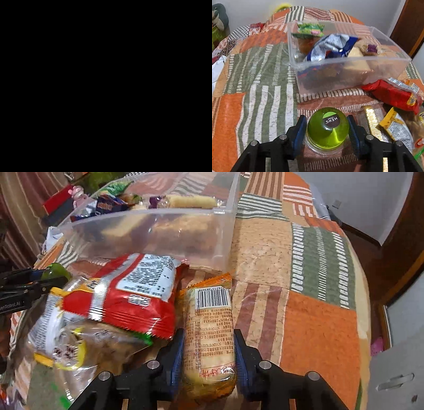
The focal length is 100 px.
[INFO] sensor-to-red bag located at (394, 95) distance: 13.4cm
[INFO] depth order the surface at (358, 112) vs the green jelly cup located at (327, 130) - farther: the surface at (358, 112)
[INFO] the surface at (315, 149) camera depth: 10.6cm
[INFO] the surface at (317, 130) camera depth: 9.0cm
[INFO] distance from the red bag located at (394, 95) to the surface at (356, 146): 12.1cm
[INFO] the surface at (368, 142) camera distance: 6.3cm
